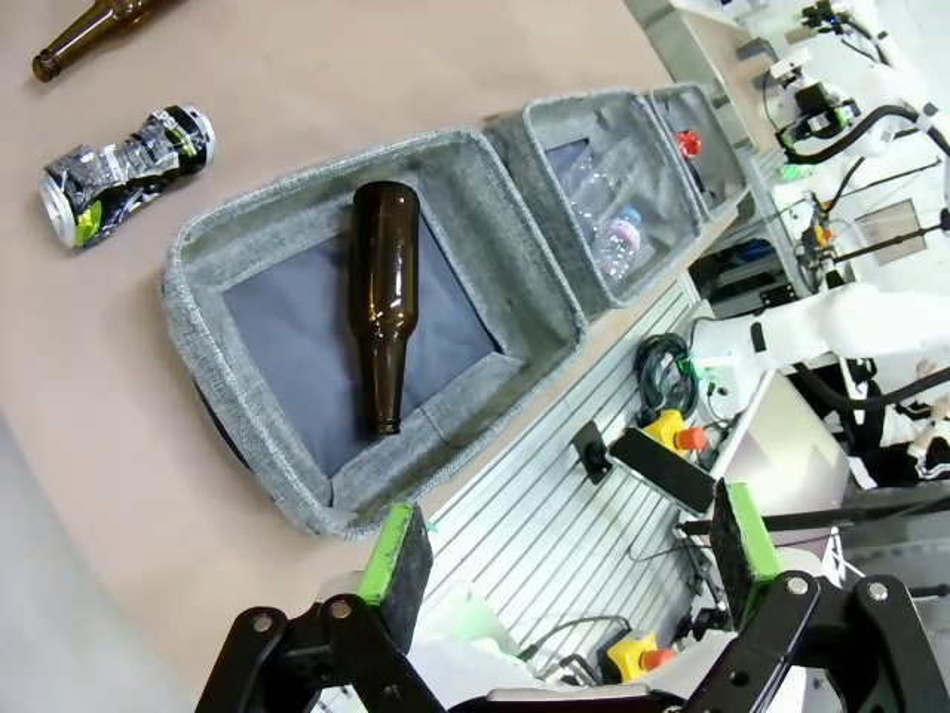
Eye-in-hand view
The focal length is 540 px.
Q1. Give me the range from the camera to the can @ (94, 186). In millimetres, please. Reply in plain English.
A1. From where the picture was taken, the can @ (94, 186) is about 274mm away.

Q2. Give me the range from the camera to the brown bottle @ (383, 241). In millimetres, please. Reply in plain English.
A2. From where the picture was taken, the brown bottle @ (383, 241) is about 398mm away.

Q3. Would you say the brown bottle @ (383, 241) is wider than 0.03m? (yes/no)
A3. Yes

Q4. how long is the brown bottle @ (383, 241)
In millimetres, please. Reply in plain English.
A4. In the real world, the longest dimension of the brown bottle @ (383, 241) is about 195mm.

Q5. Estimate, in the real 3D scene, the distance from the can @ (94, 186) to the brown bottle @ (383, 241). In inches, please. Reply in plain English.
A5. The distance of the can @ (94, 186) from the brown bottle @ (383, 241) is about 8.6in.

